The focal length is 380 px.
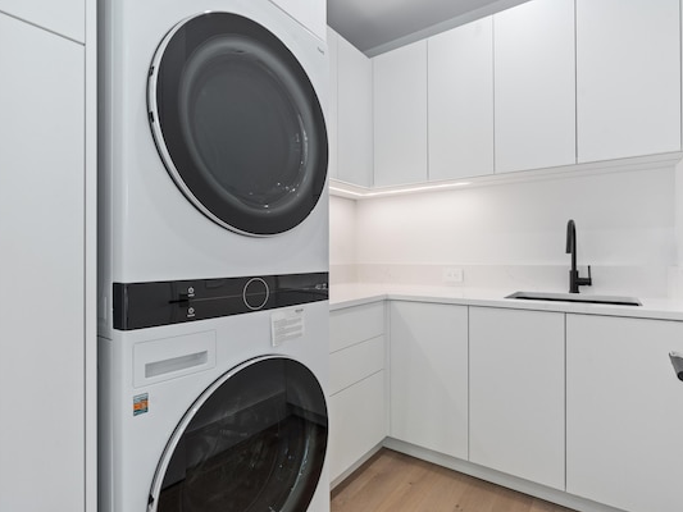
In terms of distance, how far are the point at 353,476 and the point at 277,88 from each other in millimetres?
1818

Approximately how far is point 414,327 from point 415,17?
1938 millimetres

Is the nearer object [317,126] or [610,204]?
[317,126]

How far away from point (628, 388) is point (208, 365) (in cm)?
157

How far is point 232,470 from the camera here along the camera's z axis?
973mm

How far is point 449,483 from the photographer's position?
1863 mm

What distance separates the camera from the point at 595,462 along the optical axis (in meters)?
1.55

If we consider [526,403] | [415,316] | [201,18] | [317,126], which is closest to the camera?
[201,18]

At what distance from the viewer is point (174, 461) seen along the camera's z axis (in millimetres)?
831

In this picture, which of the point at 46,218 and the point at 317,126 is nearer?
the point at 46,218

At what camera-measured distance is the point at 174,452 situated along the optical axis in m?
0.83

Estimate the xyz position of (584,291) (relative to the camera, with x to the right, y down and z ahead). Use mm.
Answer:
(1312, 189, 2031)

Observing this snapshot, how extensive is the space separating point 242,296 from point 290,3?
33.8 inches

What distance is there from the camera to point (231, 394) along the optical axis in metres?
0.95

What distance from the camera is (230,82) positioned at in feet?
3.02

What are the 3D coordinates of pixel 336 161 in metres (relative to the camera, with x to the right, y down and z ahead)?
(-0.03, -0.53, 2.13)

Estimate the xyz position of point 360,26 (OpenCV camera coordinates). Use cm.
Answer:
(13, -152, 251)

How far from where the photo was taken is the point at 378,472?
1.96m

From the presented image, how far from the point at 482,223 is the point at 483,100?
0.73 meters

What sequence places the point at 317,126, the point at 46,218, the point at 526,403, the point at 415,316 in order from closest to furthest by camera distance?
1. the point at 46,218
2. the point at 317,126
3. the point at 526,403
4. the point at 415,316

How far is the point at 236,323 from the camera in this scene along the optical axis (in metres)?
0.97

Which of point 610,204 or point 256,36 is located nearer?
point 256,36

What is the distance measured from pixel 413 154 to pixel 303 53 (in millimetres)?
1266
